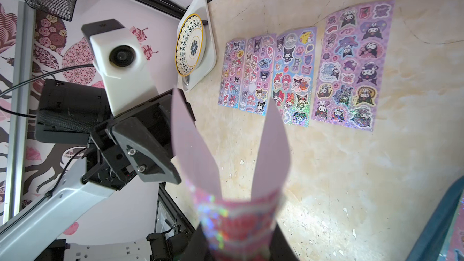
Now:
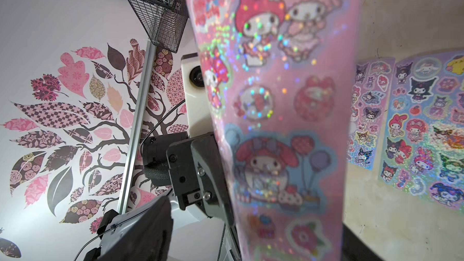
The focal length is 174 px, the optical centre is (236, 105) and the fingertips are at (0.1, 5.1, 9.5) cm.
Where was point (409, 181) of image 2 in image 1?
[283, 115]
